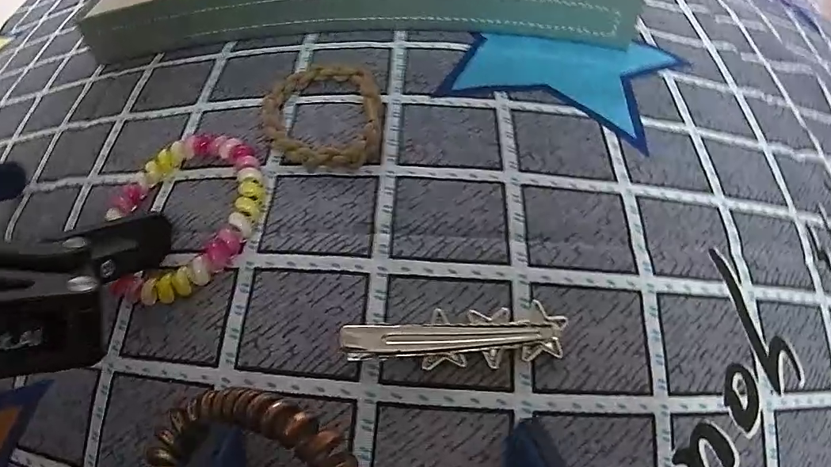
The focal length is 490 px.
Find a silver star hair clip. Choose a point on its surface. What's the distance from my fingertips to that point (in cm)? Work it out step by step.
Where the fingertips would meet: pixel (377, 439), depth ≈ 12.9 cm
Silver star hair clip: pixel (450, 337), depth ≈ 13.1 cm
Forward = object depth − fingertip depth = 13.1 − 12.9 = 0.2 cm
Right of the fingertips ≈ 2.0 cm
Down from the fingertips ≈ -2.8 cm
Total distance = √(forward² + right² + down²) = √(0.2² + 2.0² + (-2.8)²) = 3.4 cm
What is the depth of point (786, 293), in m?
0.132
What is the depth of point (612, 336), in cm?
13.4
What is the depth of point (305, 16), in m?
0.201
